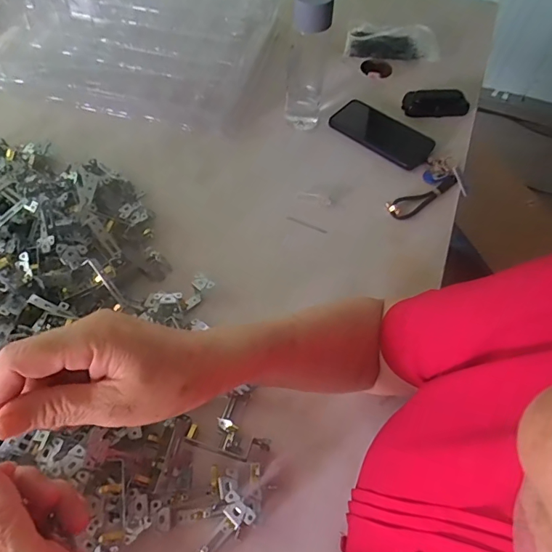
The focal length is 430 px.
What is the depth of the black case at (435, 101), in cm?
74.9
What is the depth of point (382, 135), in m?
0.70
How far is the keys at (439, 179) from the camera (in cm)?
64.7
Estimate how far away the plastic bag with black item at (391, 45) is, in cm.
84.1
